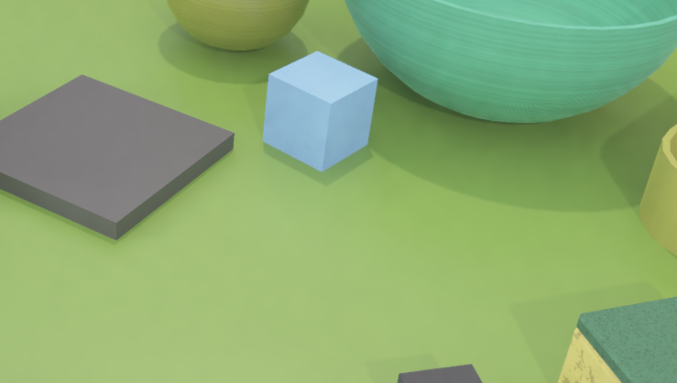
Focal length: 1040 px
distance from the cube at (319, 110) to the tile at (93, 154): 10.6cm
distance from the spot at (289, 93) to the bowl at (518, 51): 10.9cm
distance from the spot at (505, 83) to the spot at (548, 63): 2.4cm
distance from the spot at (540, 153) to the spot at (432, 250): 11.4cm
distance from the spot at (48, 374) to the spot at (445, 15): 24.1cm
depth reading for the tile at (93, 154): 47.6cm
